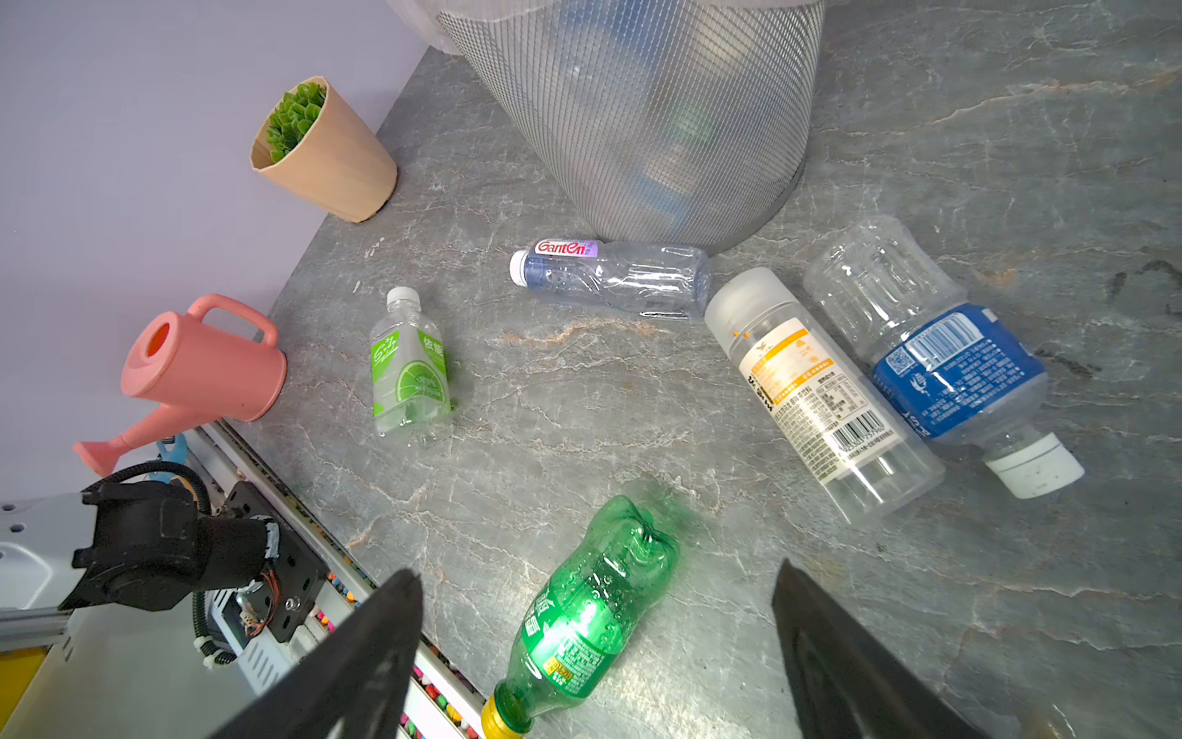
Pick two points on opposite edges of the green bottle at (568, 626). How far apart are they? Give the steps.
True span: about 6.0 cm
Edge pixels: (533, 600), (615, 660)
Span in pixels = sqrt((615 - 533)^2 + (660 - 600)^2) = 102 px
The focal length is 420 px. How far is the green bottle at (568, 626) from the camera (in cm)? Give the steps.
Depth = focal length * true span / span in pixels = 420 * 6.0 / 102 = 24.7 cm
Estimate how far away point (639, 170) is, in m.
0.27
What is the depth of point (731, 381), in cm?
31.7
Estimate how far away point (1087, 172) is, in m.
0.27
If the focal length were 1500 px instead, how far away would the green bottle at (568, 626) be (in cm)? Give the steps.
Depth = focal length * true span / span in pixels = 1500 * 6.0 / 102 = 88.2 cm
